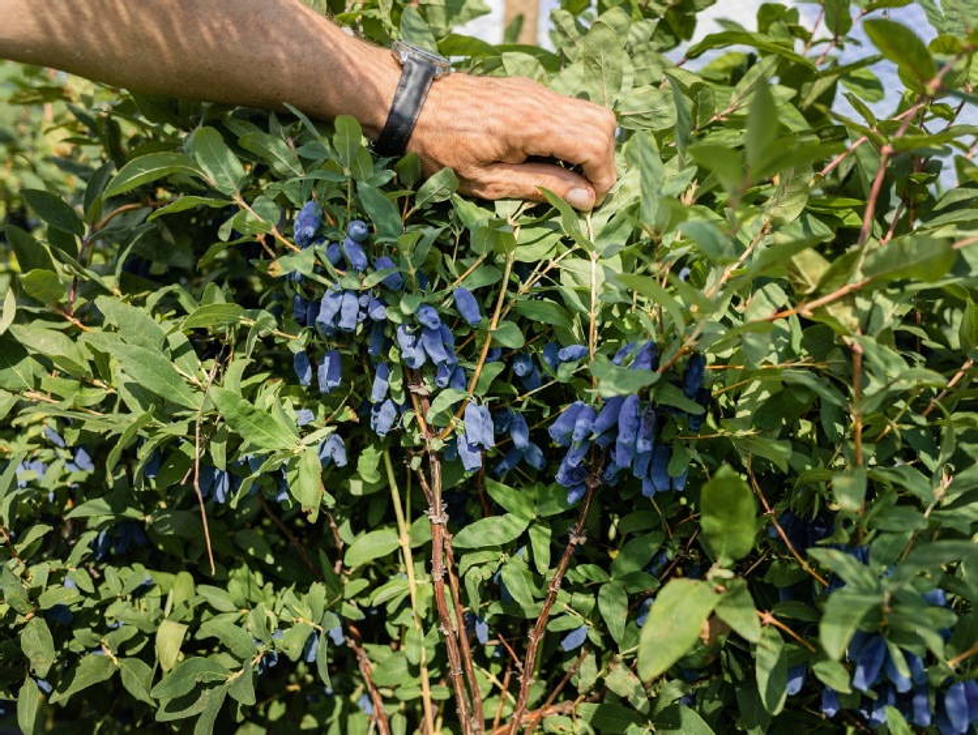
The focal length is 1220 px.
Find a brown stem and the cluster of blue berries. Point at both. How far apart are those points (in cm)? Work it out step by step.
Brown stem: pixel (778, 525), depth ≈ 61.7 cm
Cluster of blue berries: pixel (622, 432), depth ≈ 56.4 cm
Difference across the image ≈ 9.8 cm
Depth difference = 61.7 − 56.4 = 5.3 cm
Total distance = √(difference across the image² + depth difference²) = √(9.8² + 5.3²) = 11.1 cm
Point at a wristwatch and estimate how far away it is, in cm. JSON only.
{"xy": [409, 95], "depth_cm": 67.0}
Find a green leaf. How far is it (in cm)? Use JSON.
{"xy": [674, 624], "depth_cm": 50.9}
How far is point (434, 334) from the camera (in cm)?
62.0
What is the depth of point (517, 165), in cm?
68.2
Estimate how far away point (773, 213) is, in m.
0.63
